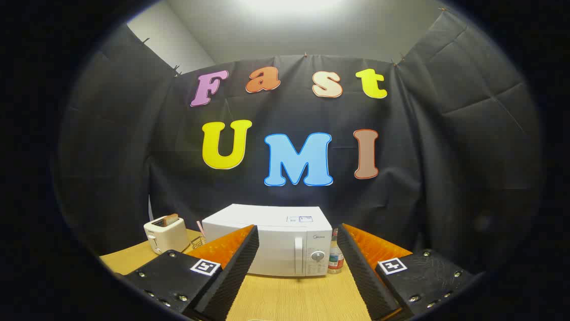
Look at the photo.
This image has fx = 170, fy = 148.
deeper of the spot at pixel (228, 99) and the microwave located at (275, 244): spot at pixel (228, 99)
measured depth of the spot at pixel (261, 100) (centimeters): 92.9
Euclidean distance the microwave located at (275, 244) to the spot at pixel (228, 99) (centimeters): 96.5
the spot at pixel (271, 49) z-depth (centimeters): 194.5
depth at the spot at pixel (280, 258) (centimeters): 41.1
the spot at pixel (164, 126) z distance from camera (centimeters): 92.1
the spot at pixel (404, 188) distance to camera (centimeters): 70.0
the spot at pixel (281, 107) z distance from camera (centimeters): 89.6
